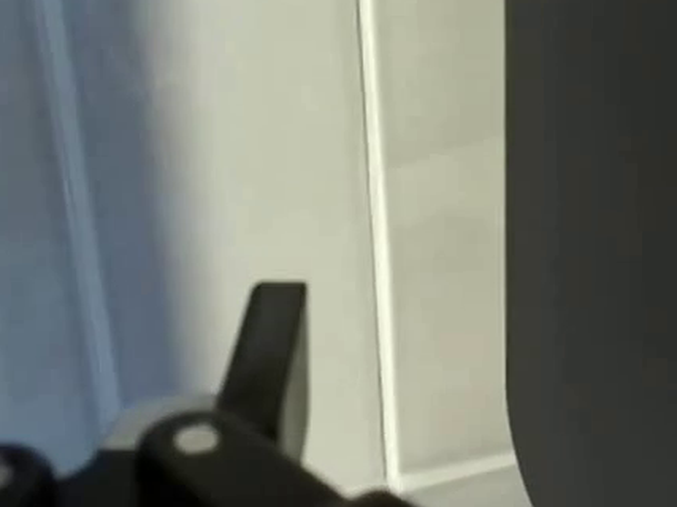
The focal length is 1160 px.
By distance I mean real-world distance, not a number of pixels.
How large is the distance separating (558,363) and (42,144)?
0.664 ft

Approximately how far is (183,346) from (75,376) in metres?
0.039

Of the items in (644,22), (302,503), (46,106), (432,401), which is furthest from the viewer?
(432,401)

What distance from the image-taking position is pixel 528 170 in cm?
26.3

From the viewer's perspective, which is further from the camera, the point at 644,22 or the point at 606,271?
the point at 606,271

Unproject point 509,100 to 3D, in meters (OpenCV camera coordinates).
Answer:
(0.040, -0.036, 0.266)

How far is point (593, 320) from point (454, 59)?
0.197 meters

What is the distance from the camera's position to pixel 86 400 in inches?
16.64

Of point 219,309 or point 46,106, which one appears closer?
point 46,106

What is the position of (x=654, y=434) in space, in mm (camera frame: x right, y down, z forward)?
(61, 35, 222)

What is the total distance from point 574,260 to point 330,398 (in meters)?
0.218

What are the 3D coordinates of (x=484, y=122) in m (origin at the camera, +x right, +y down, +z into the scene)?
(0.055, -0.049, 0.430)

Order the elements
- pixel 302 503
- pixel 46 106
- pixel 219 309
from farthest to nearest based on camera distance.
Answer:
pixel 219 309 > pixel 46 106 > pixel 302 503

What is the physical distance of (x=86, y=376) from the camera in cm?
41.9

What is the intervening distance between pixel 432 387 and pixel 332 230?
3.18 inches

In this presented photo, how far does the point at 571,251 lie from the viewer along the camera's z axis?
245mm

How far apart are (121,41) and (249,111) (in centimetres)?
5.0

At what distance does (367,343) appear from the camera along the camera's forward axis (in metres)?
0.447

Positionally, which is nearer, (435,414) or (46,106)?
(46,106)

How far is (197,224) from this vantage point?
0.412m

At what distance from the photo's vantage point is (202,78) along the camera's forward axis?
39.5 centimetres

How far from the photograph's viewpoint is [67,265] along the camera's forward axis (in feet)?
1.324

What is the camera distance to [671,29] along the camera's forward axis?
19.2 cm
